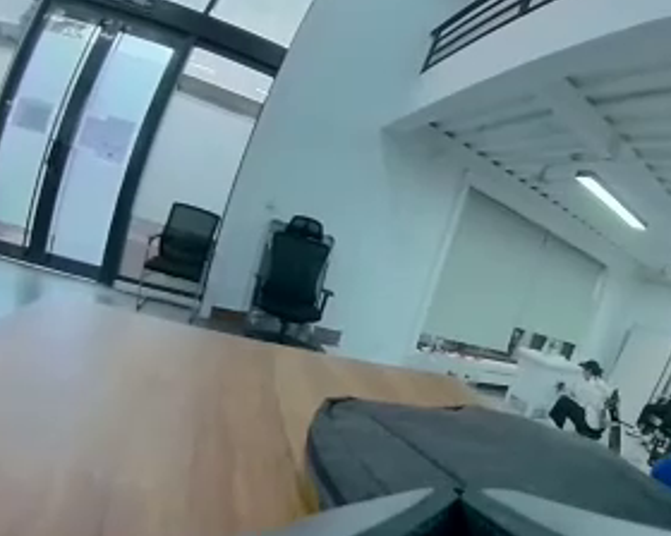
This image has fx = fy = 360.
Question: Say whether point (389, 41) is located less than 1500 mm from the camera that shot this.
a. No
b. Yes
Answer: a.

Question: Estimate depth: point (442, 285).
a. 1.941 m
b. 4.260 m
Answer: b.

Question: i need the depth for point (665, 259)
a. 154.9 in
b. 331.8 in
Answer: a.

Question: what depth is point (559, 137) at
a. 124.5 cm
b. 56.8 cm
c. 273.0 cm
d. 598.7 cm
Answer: c.

